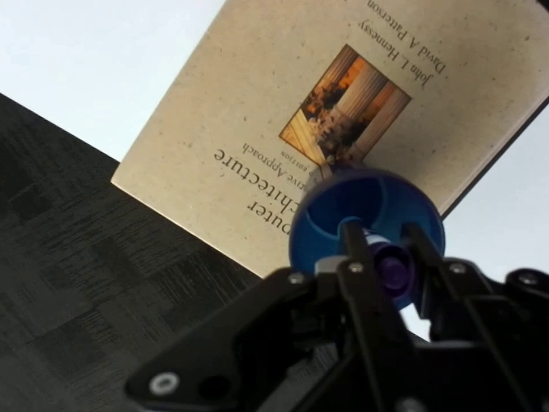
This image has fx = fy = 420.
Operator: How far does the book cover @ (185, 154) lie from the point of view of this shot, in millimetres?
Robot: about 268 millimetres
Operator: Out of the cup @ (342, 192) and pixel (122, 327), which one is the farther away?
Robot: pixel (122, 327)
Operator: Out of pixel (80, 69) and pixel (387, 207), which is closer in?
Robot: pixel (387, 207)
